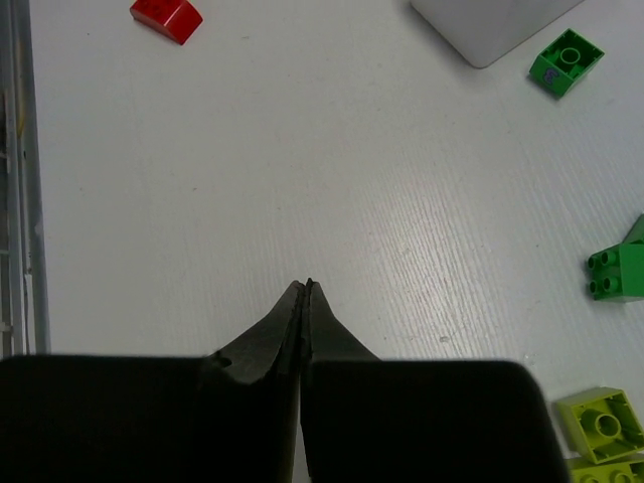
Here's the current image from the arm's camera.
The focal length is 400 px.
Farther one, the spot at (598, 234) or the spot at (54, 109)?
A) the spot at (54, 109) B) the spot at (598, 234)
A)
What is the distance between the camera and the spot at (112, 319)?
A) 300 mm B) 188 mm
A)
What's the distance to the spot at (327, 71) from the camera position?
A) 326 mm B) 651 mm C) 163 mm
A)
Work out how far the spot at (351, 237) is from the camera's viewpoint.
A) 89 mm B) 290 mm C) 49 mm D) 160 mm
B)
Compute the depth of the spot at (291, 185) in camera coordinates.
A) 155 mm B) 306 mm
B)
